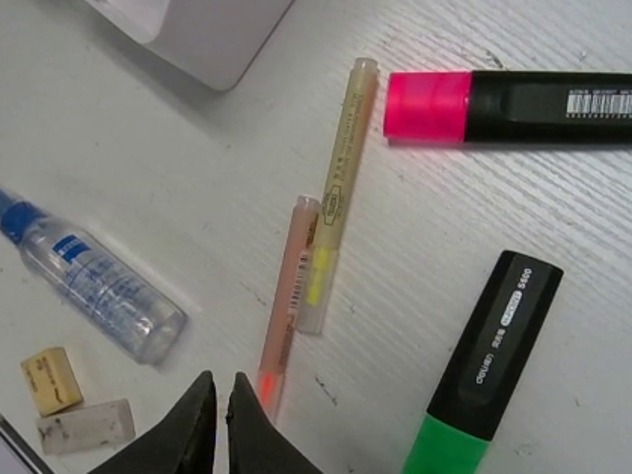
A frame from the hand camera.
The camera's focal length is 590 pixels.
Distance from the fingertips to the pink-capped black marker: 17 cm.
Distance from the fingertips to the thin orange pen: 13 cm.
